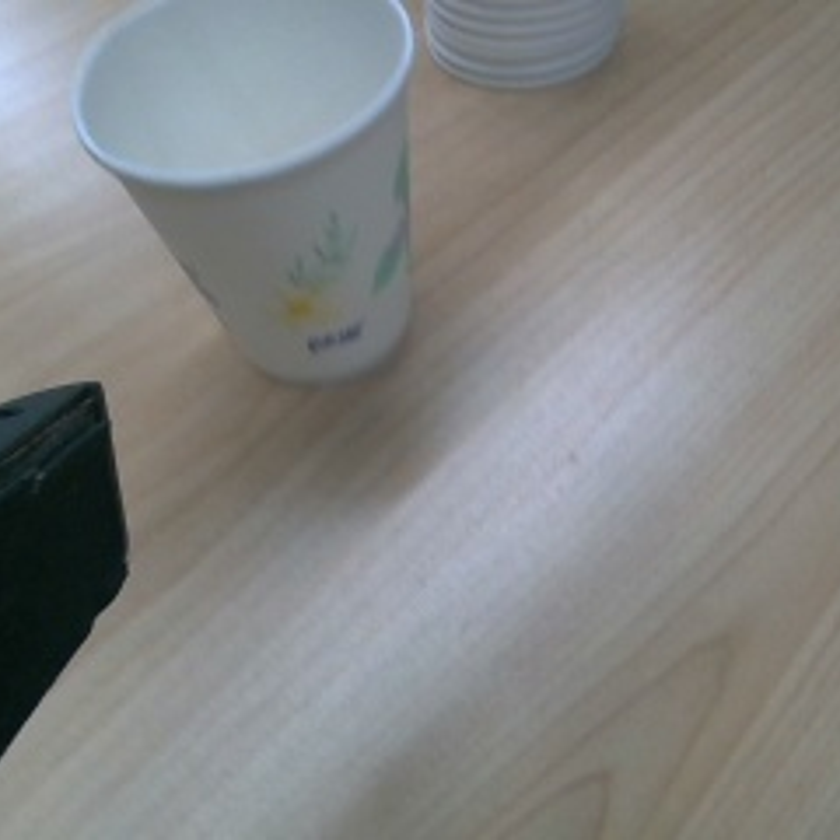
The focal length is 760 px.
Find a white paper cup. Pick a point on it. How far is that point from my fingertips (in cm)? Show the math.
Where the fingertips would meet: at (515, 433), depth ≈ 11.2 cm
White paper cup: at (239, 103), depth ≈ 19.0 cm
Forward = object depth - fingertip depth = 19.0 - 11.2 = 7.8 cm
Right of the fingertips ≈ -6.2 cm
Down from the fingertips ≈ -8.1 cm
Straight-line distance = √(forward² + right² + down²) = √(7.8² + (-6.2)² + (-8.1)²) = 12.8 cm
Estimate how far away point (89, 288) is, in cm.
23.3
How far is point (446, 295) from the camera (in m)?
0.221
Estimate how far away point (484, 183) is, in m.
0.246
